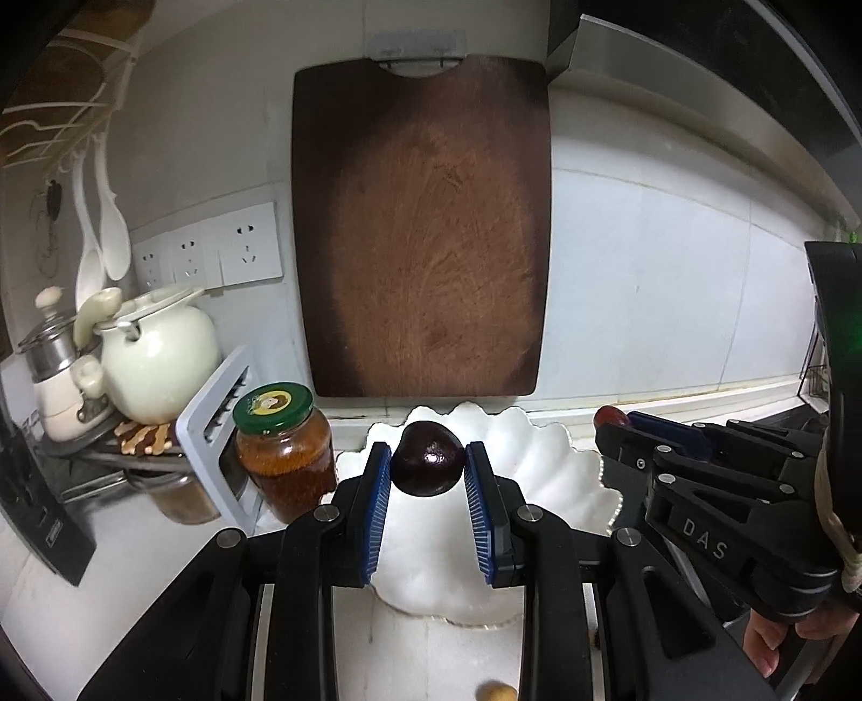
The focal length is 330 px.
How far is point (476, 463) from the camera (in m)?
0.105
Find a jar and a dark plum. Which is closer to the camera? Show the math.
Jar: pixel (283, 448), depth: about 27.5 cm
Dark plum: pixel (429, 465), depth: about 11.3 cm
Depths: 11.3 < 27.5
Closer to the camera: dark plum
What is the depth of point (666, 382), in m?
0.428
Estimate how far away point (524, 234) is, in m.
0.308
